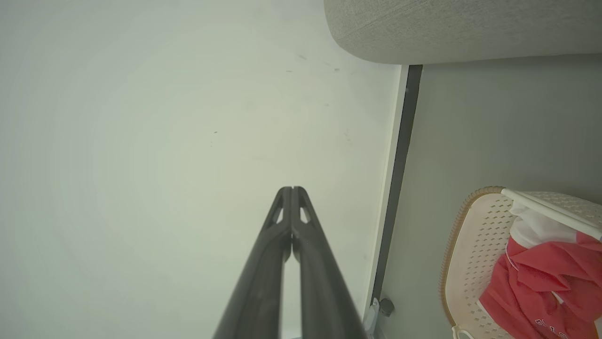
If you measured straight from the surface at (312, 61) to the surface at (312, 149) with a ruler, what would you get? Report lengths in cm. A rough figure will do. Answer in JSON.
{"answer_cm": 23}

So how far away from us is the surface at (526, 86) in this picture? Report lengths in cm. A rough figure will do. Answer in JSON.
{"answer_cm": 37}

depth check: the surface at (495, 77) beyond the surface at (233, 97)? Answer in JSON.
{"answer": false}

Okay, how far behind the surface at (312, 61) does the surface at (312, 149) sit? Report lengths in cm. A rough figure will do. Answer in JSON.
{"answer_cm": 9}

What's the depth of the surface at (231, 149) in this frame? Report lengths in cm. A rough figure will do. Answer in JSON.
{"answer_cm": 65}

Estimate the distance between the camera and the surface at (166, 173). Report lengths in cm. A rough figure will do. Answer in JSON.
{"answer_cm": 65}

